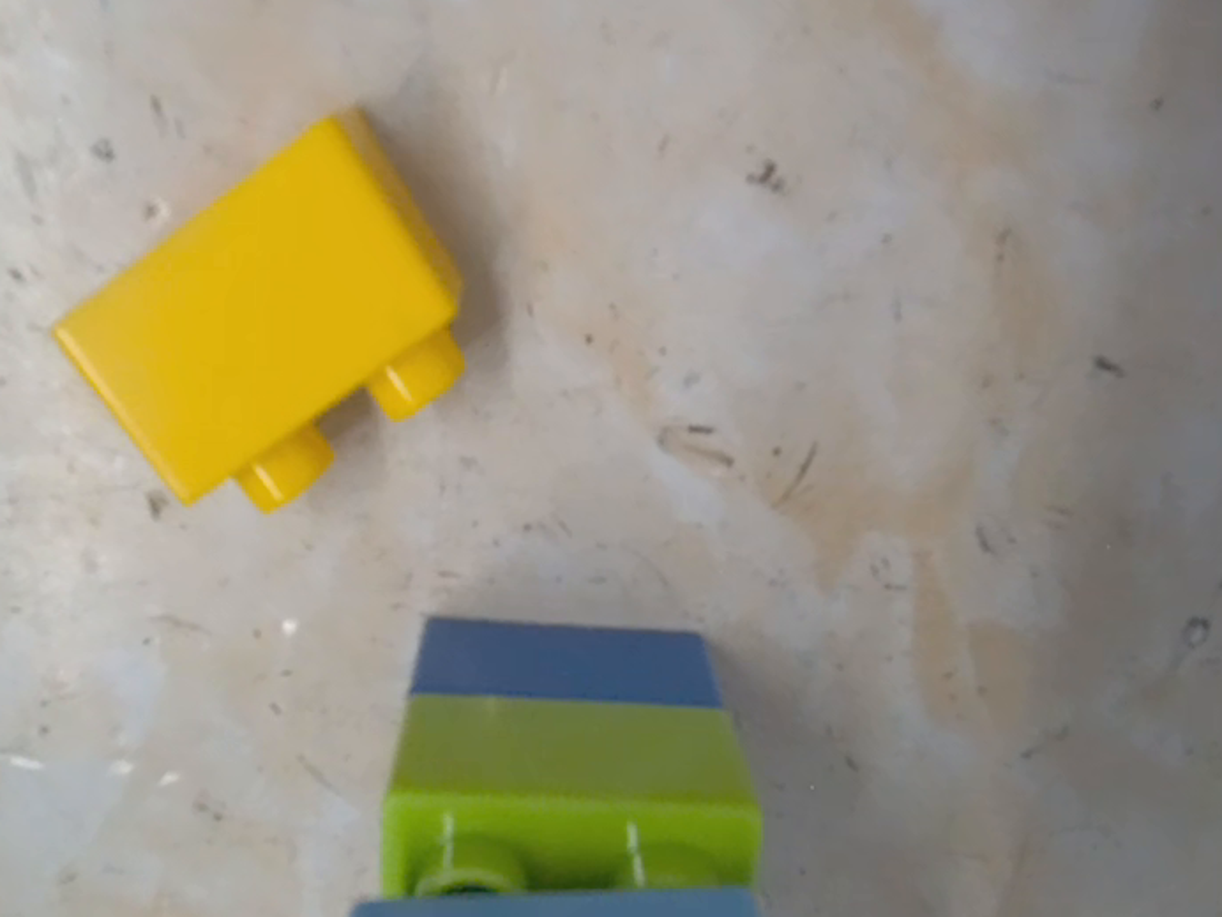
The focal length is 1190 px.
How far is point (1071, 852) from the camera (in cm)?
14.3
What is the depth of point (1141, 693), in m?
0.136
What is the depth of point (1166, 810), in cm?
14.2
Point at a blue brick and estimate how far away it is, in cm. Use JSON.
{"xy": [482, 659], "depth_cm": 12.3}
